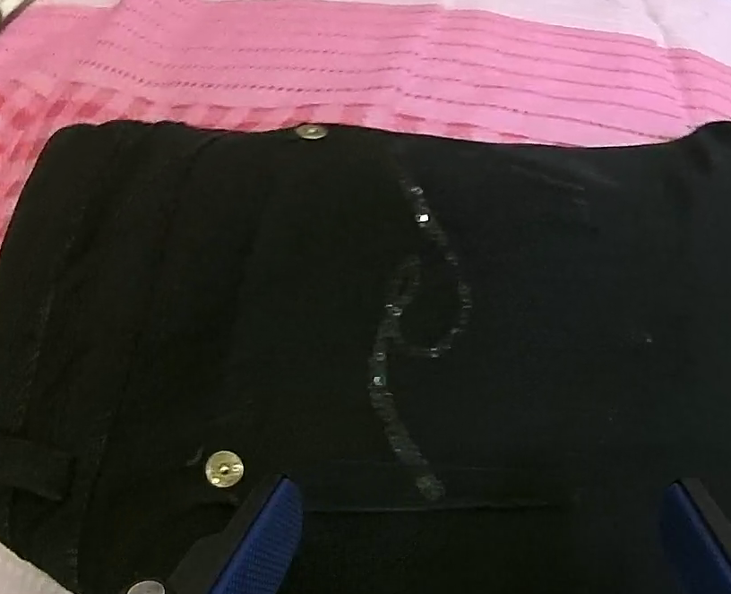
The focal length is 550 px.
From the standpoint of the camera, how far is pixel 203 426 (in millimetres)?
140

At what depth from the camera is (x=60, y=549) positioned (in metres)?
0.119

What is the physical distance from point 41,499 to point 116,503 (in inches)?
0.92

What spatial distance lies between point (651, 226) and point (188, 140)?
0.545 feet

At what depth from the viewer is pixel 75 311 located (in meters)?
0.146

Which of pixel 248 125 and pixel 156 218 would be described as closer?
pixel 156 218

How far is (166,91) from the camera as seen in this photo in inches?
11.31

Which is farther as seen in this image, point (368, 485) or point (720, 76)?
point (720, 76)

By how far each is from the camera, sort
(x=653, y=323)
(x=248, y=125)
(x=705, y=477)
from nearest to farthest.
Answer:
1. (x=705, y=477)
2. (x=653, y=323)
3. (x=248, y=125)

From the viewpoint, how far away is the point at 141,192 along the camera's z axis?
0.542ft

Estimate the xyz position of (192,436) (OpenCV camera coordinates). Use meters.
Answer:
(-0.047, 0.036, 0.138)

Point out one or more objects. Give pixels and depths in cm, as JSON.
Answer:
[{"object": "pants", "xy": [656, 372], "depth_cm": 15.3}]

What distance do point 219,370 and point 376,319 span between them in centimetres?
4.6

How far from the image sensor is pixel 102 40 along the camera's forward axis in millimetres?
302

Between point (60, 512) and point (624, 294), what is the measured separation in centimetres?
18.1

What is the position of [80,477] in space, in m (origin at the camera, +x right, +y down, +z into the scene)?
(-0.078, 0.045, 0.127)

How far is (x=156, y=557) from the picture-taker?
122mm

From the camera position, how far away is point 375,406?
146 millimetres
